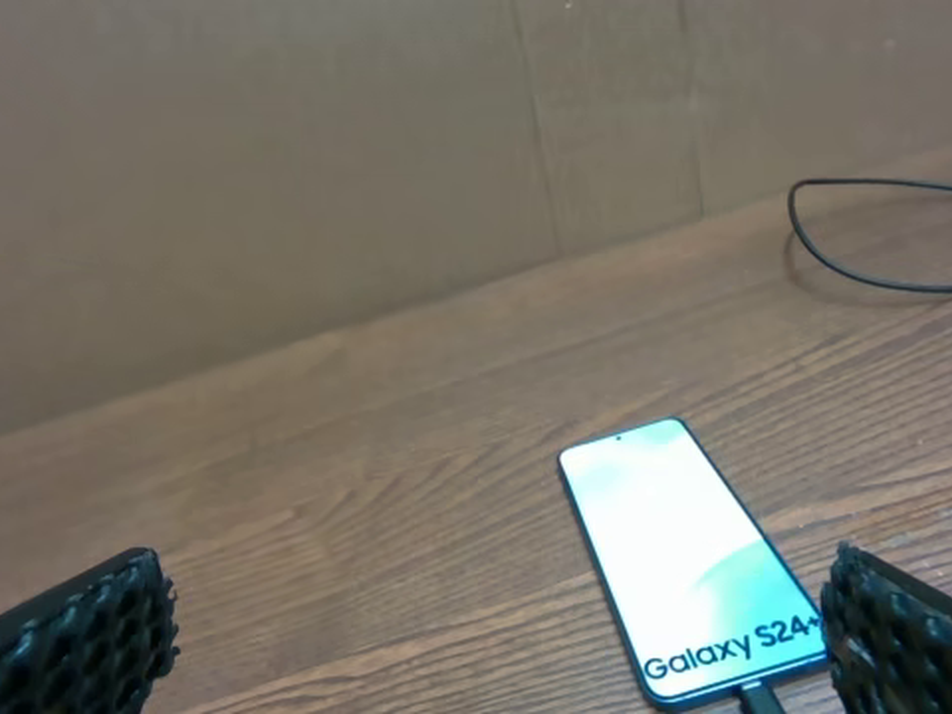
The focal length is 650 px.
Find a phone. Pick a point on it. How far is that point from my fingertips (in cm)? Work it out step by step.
Where the fingertips would meet: pixel (473, 586), depth ≈ 9.5 cm
Phone: pixel (713, 607), depth ≈ 26.2 cm
Forward = object depth - fingertip depth = 26.2 - 9.5 = 16.7 cm
Right of the fingertips ≈ 9.6 cm
Down from the fingertips ≈ 6.8 cm
Distance = √(forward² + right² + down²) = √(16.7² + 9.6² + 6.8²) = 20.4 cm
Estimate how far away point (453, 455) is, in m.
0.408
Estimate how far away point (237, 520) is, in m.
0.405
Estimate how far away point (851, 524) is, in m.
0.289
